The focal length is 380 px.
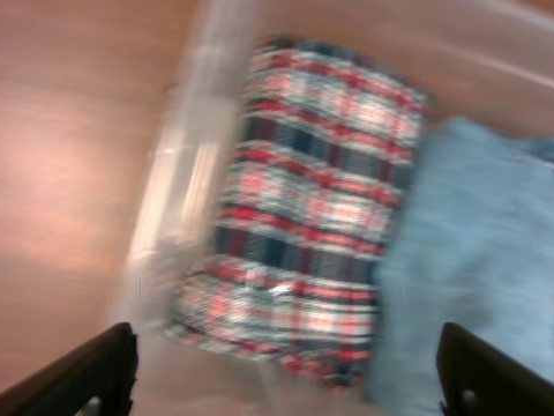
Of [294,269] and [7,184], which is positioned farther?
[7,184]

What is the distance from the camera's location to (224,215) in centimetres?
23.6

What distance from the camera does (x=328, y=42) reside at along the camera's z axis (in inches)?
13.52

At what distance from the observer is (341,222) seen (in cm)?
25.3

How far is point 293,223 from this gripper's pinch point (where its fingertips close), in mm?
149

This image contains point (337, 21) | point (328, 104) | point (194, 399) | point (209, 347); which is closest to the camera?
point (209, 347)

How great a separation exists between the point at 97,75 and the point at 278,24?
0.537 feet

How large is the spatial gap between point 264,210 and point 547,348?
22.8 cm

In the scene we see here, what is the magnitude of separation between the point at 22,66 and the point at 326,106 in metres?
0.255

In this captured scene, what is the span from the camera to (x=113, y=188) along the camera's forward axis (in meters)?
0.309

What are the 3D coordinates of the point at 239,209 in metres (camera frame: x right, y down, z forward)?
(-0.023, 0.001, 0.233)

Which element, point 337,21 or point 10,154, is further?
point 337,21

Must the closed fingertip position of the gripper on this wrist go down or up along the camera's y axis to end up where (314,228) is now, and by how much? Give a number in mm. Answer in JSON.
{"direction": "up", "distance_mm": 21}

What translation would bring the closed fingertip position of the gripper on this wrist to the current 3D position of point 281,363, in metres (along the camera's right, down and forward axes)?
(0.001, 0.092, 0.208)

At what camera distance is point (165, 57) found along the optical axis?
32.7cm

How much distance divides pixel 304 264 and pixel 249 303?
43mm

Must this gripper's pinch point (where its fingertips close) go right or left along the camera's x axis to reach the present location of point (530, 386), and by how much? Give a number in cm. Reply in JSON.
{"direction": "right", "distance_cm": 4.0}

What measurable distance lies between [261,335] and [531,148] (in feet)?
0.881

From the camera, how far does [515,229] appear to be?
0.880ft

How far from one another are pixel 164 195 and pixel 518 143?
30.0 centimetres

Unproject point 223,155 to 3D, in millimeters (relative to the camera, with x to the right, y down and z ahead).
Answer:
(-45, -45, 321)

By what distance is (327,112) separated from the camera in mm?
260

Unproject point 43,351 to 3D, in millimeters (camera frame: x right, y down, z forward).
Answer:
(-178, 109, 289)

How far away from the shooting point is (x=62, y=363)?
7.2 cm

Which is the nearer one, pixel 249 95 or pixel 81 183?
pixel 249 95

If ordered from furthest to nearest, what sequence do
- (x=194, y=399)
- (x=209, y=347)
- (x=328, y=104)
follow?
1. (x=194, y=399)
2. (x=328, y=104)
3. (x=209, y=347)

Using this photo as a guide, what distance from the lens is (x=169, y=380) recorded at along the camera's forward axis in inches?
11.60
